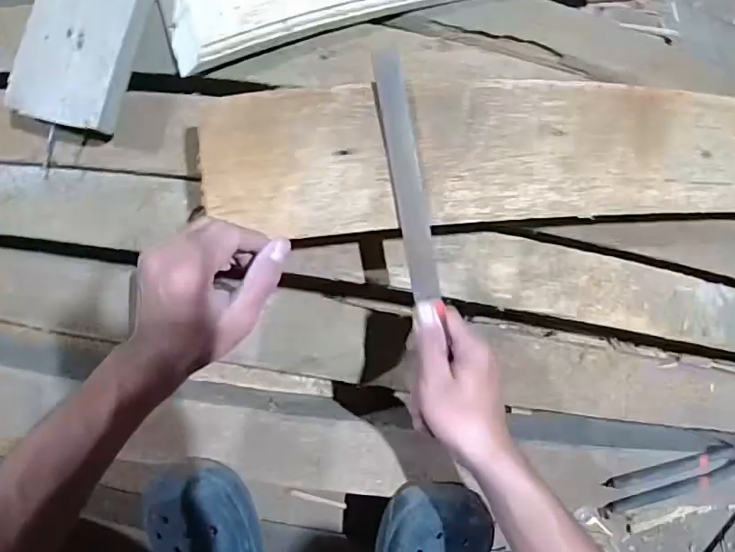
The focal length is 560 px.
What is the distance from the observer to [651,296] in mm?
515

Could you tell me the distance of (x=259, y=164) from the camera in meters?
0.404

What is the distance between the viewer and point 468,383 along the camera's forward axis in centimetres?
37.7

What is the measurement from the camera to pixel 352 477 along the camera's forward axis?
0.501 meters

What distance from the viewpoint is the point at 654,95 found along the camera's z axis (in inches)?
17.07

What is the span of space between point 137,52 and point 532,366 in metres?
0.471

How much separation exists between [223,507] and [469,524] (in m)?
0.230

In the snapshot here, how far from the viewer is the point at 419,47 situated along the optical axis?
1.580 ft

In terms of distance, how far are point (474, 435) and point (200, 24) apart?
0.393 meters

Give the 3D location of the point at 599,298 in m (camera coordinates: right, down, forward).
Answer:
(0.226, 0.019, 0.510)

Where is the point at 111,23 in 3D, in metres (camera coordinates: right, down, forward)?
(-0.214, -0.217, 0.400)

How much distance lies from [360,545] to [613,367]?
35.3 cm

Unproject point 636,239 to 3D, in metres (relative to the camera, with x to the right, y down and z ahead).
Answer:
(0.265, -0.042, 0.506)

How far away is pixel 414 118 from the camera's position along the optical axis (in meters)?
0.410

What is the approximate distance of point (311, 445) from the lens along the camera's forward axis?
1.610 feet

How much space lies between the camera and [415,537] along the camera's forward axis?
47.1 cm
